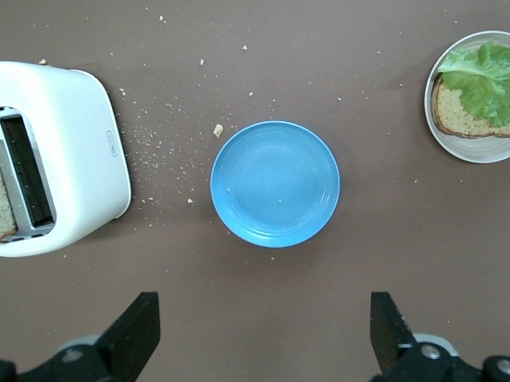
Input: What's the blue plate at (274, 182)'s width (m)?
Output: Approx. 0.198m
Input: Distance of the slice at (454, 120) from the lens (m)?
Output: Approx. 0.545m
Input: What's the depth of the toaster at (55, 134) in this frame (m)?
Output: Approx. 0.397m
